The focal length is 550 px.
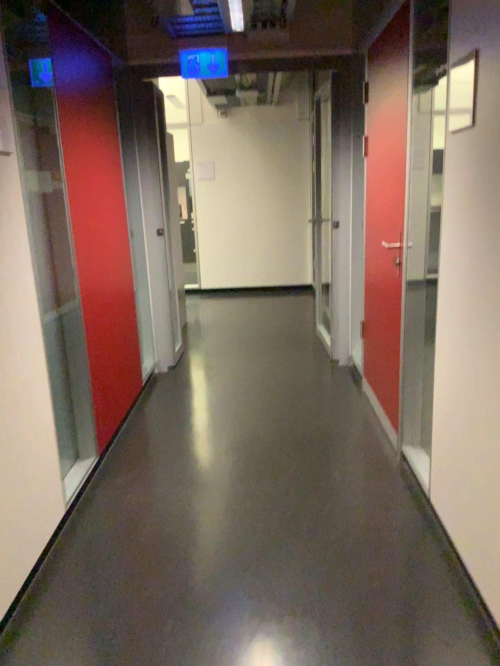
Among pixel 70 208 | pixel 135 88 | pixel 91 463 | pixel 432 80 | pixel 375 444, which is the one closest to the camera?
pixel 432 80

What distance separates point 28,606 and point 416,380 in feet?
5.93

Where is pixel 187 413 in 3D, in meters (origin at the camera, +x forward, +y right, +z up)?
(3.45, -0.38, -0.55)

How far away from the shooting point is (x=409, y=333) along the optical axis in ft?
8.32

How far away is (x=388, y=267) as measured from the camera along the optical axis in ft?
9.75

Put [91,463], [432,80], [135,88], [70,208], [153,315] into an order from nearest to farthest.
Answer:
1. [432,80]
2. [70,208]
3. [91,463]
4. [135,88]
5. [153,315]

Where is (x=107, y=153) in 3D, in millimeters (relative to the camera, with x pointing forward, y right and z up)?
(3037, -779, 945)

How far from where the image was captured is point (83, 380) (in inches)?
105

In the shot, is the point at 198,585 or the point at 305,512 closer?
the point at 198,585

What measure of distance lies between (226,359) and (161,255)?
0.99 meters

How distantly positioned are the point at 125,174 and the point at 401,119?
6.56ft

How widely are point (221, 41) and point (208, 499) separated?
2932 mm

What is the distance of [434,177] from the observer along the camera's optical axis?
232 cm

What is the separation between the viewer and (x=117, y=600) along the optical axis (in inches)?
73.5

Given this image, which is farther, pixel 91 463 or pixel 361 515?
pixel 91 463

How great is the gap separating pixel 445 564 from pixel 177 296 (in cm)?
344

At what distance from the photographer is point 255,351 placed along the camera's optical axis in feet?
15.5

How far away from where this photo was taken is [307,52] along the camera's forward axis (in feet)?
12.1

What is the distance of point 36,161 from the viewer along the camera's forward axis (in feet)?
7.53

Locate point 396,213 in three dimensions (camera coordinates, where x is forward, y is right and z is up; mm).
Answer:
(2854, 757, 579)

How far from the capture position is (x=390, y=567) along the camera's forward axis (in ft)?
6.54

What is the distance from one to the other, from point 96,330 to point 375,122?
1.81 metres
